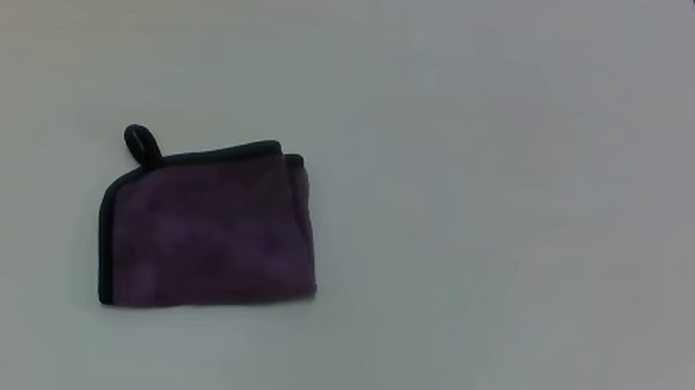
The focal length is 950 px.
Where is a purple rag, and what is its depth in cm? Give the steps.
Position in the image: (208, 228)
Opposite edges: (101, 217), (308, 217)
Apparent size = 308 - 101 = 207 px
Physical size ≈ 12.6 cm
Distance = focal length · physical size / apparent size = 950 · 12.6 / 207 = 57.8 cm
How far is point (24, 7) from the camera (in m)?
0.700
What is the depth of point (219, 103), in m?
0.649
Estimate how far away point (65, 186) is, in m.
0.609
